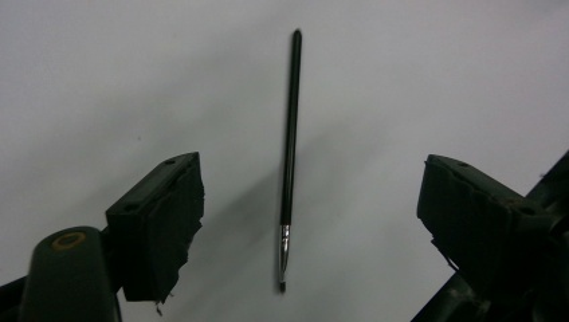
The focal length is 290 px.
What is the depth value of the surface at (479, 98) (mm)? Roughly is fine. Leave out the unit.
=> 194
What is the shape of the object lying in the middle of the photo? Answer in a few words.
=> Long, thin and straight
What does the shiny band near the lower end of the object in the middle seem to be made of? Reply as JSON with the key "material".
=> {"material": "metal"}
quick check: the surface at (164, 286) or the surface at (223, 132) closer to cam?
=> surface at (164, 286)
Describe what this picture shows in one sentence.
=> A slim black brush with a silver band lies on a pale surface between two dark gripper jaws.
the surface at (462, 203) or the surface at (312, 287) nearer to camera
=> surface at (462, 203)
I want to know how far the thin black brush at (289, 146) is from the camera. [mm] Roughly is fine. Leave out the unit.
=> 172
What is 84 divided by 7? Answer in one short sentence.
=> 84 divided by 7 is 12.
